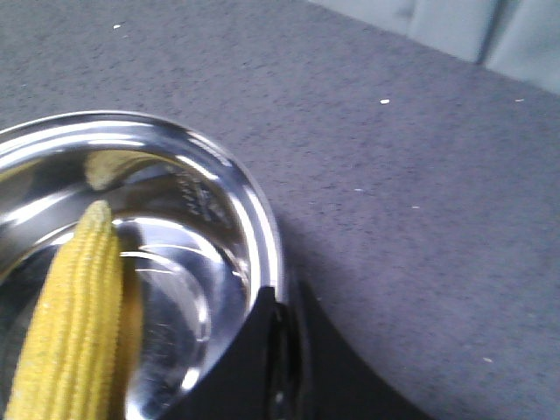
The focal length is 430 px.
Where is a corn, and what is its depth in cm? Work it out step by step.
Position in the image: (63, 376)
Edges: (35, 308), (118, 318)
Size in pixels = sqrt((118 - 35)^2 + (318 - 308)^2) = 84 px
True size: about 4.6 cm
Distance from the camera = focal length * true size / size in pixels = 430 * 4.6 / 84 = 23.5 cm
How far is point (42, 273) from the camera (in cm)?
28.7
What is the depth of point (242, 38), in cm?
52.0
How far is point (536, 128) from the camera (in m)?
0.42
